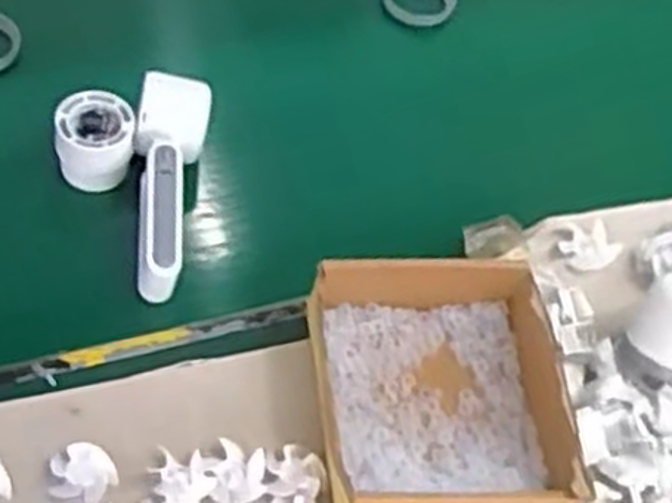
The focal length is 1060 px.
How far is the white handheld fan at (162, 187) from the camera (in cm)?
72.6
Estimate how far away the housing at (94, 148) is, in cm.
75.6
